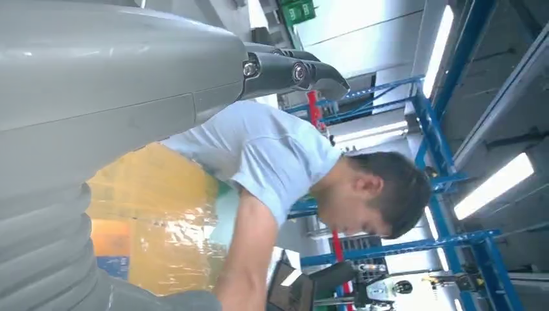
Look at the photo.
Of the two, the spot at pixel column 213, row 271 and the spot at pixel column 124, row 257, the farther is the spot at pixel column 213, row 271.
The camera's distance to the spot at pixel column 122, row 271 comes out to 35 centimetres.
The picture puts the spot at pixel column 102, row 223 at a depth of 33 centimetres.
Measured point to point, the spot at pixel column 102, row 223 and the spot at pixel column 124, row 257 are 6 centimetres apart.
